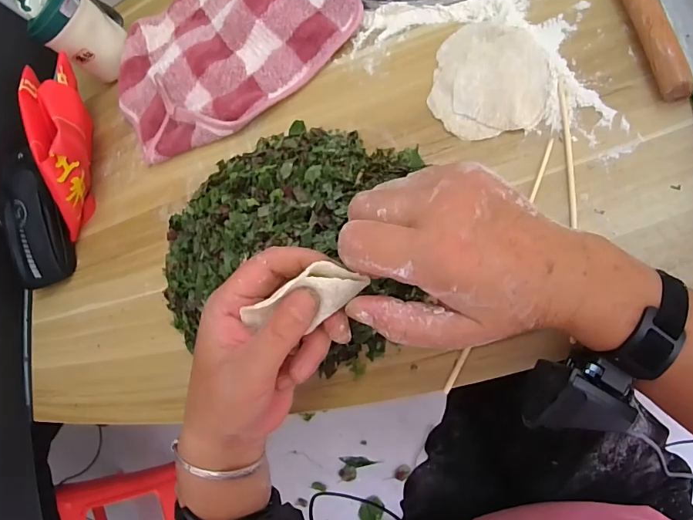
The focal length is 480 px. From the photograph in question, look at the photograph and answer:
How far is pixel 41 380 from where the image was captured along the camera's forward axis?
1.576ft

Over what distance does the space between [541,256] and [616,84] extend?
191 mm

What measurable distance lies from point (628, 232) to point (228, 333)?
10.45 inches

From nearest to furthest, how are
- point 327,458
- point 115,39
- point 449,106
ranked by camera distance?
point 449,106 → point 115,39 → point 327,458

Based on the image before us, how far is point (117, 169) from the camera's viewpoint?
50.3 cm

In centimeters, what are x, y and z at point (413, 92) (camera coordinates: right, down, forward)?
(5.6, -13.6, 37.3)

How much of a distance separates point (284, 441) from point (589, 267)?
1063 mm

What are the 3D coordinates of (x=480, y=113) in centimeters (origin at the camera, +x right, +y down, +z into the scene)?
(10.2, -10.8, 33.8)

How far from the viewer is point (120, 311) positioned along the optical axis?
45.1 cm

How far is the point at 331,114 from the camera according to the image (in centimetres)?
40.1

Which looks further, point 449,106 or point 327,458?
point 327,458

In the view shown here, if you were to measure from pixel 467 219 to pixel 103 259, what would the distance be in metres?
0.424

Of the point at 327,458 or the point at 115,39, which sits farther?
the point at 327,458

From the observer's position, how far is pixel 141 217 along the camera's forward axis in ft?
1.534

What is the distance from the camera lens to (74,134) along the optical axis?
1.395 ft

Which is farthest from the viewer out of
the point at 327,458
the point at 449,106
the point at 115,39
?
the point at 327,458

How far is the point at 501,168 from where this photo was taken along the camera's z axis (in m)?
0.330

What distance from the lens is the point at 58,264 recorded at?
0.473 metres

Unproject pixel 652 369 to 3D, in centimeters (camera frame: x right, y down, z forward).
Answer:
(16.7, 6.5, 21.7)

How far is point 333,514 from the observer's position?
3.499ft

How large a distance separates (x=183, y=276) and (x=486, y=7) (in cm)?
34.5

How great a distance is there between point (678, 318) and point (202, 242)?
1.103ft
